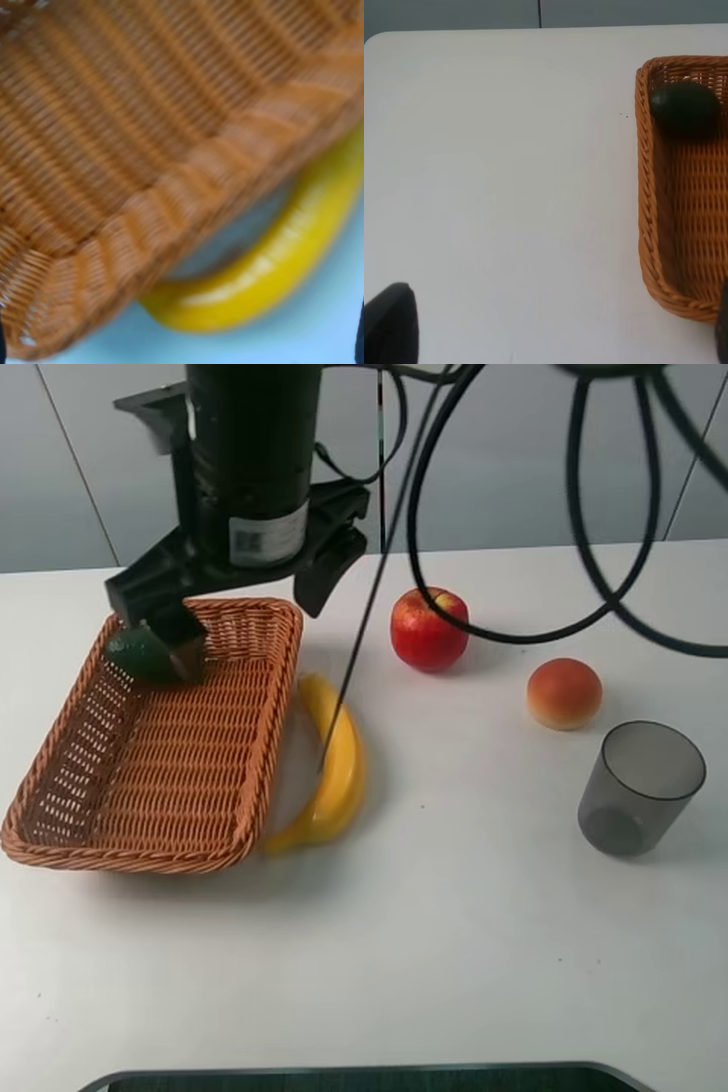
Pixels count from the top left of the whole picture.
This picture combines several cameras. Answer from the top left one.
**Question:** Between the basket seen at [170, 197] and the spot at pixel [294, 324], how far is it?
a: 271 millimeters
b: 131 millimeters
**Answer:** b

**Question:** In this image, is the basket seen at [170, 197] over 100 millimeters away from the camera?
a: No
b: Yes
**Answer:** b

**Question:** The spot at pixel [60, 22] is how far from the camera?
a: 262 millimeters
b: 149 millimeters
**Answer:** a

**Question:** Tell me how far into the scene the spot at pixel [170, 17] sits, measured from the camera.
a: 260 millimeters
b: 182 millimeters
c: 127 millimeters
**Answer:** a

